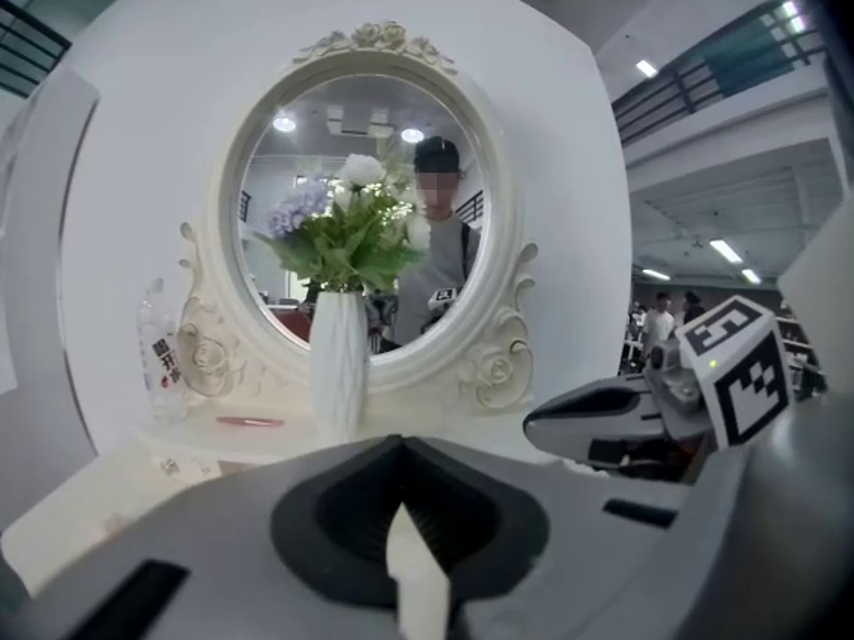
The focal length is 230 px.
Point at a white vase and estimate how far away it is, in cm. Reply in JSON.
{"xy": [340, 354], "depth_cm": 26.9}
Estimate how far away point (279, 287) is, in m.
0.357
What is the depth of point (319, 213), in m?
0.222
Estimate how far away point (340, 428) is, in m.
0.288
